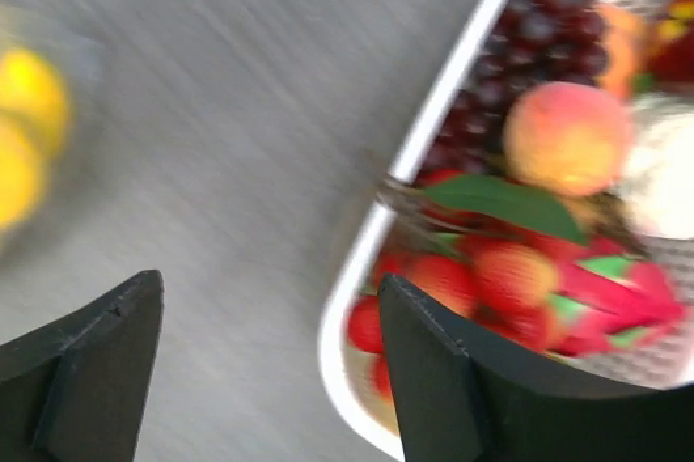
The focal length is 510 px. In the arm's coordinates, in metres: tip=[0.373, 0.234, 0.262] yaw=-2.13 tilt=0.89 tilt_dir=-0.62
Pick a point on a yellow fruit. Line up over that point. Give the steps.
Yellow fruit: at (22, 85)
Going straight down, the gripper lands at: (245, 248)
Gap right in the picture: about -0.141 m
Gap up in the picture: about 0.102 m
Picture right, in the arm's axes = (cos(yaw), sin(yaw)) = (cos(-2.13), sin(-2.13)) = (-0.531, -0.848)
Picture up, in the arm's axes = (-sin(yaw), cos(yaw)) = (0.848, -0.531)
Move = gap right * picture right + gap up * picture up = -0.141 * (-0.531, -0.848) + 0.102 * (0.848, -0.531) = (0.161, 0.065) m
New position = tip + move = (0.373, 0.234) + (0.161, 0.065) = (0.534, 0.299) m
Length of the move = sqrt(0.161^2 + 0.065^2) = 0.174 m
Lined up to begin with (within 0.02 m)? 0.174 >= 0.02, so no
